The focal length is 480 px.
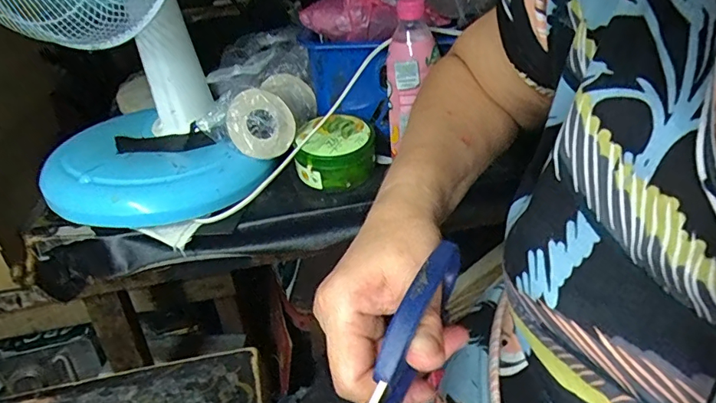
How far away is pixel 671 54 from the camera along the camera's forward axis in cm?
18.7

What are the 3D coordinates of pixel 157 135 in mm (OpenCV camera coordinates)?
(-279, -91, 667)

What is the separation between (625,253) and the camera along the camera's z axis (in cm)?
20.3

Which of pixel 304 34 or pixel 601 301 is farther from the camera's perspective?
pixel 304 34

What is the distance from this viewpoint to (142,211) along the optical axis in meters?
0.539

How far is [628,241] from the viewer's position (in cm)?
20.2

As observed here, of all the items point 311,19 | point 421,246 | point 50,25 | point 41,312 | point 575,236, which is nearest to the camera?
point 575,236

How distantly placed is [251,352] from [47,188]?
44.2 centimetres

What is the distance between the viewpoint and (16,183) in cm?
68.1

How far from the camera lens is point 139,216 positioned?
0.539 m

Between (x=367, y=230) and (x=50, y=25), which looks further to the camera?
(x=50, y=25)

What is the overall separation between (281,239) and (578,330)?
0.413 m

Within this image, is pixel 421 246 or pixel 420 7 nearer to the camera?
pixel 421 246

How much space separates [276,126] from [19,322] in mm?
571

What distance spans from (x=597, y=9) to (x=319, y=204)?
41.6 centimetres

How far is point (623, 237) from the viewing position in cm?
20.4

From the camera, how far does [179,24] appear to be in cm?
58.0

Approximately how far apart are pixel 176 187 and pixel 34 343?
19.66 inches

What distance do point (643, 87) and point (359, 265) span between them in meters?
0.147

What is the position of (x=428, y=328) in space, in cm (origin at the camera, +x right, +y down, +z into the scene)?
(3.0, 5.4, 20.3)

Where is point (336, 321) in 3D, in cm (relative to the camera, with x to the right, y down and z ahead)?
(-1.0, 5.8, 23.0)

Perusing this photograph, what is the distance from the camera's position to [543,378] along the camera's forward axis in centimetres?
24.3

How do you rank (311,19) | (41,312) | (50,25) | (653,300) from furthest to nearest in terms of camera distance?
(41,312) → (311,19) → (50,25) → (653,300)
